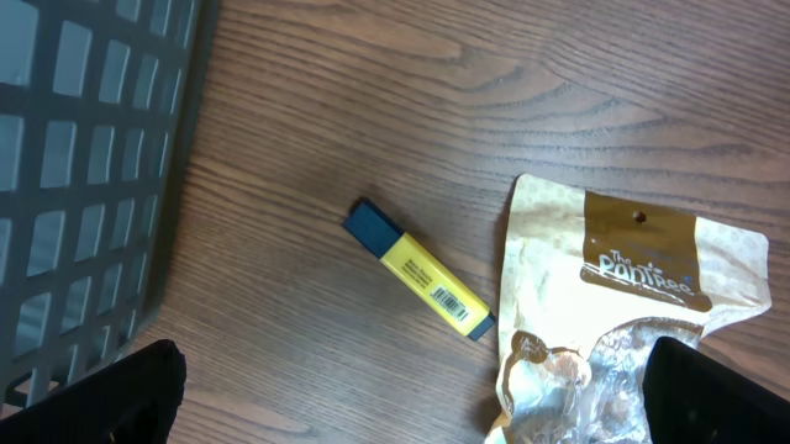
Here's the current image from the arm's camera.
For the log: distance between the grey grid-walled basket at 103,57 and the crinkled paper-and-foil snack bag at 630,271? About 27.3 centimetres.
Which is closer to where the photo was taken from, the crinkled paper-and-foil snack bag or the grey grid-walled basket? Pretty sure it's the grey grid-walled basket.
Grasp planning: width of the blocky yellow highlighter? It's about 2.4 centimetres across.
Longest side of the blocky yellow highlighter — how long? close to 11.4 centimetres
